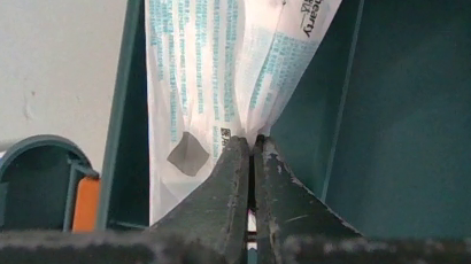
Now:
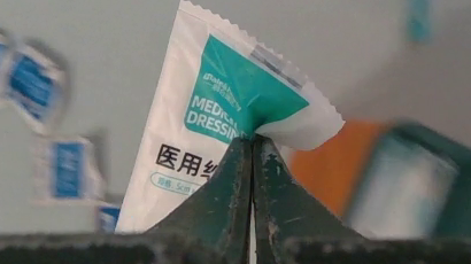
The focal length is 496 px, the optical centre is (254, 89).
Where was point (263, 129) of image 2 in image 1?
moved
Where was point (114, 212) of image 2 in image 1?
out of view
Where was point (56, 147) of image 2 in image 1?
out of view
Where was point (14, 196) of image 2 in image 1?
out of view
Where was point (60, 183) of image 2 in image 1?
out of view
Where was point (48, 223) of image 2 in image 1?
out of view
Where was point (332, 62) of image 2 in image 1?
out of view
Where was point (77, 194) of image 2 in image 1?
out of view
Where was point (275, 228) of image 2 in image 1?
on the gripper
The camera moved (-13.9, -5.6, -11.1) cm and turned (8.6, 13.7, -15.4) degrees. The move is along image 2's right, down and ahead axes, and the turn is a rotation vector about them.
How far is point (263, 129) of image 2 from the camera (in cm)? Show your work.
In image 1: it moved, so can't triangulate
Depth: about 14.4 cm
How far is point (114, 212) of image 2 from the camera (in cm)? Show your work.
In image 1: out of view, so can't triangulate
Depth: about 35.5 cm
